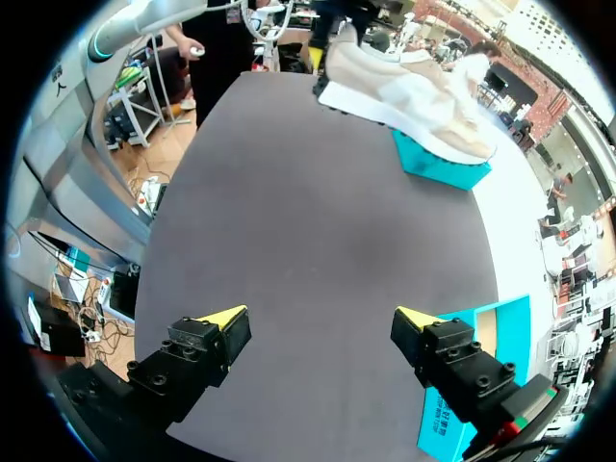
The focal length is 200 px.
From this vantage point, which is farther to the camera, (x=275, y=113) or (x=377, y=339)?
(x=275, y=113)

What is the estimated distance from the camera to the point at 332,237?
42.2cm

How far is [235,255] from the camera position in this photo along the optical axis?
37.0 cm

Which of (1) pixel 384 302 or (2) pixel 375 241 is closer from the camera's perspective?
(1) pixel 384 302

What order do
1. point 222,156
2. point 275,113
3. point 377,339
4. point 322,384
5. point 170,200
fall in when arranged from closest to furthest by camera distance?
1. point 322,384
2. point 377,339
3. point 170,200
4. point 222,156
5. point 275,113

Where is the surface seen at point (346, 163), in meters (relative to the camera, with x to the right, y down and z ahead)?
(0.064, -0.196, 0.515)

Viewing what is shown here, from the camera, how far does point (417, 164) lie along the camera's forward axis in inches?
20.15

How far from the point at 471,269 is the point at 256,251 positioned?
565 mm

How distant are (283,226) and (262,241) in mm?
53

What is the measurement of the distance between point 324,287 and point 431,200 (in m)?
0.40

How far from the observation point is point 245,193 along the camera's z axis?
42.6 cm

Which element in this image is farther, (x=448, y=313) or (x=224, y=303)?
(x=448, y=313)

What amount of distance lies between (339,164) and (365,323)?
0.39 m

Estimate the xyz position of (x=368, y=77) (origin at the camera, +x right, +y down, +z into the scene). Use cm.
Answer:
(5.3, -18.3, 17.6)

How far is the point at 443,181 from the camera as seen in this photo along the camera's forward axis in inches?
22.16

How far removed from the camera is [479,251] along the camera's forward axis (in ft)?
1.62

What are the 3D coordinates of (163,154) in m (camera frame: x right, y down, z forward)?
(-1.431, -0.739, 1.291)

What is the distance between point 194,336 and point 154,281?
0.39 metres

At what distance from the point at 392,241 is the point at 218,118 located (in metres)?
0.64

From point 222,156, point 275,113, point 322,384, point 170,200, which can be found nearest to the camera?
point 322,384

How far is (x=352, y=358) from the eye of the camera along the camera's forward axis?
0.33 metres

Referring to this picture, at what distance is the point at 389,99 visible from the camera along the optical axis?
19.3cm

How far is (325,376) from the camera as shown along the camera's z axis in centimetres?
30.9
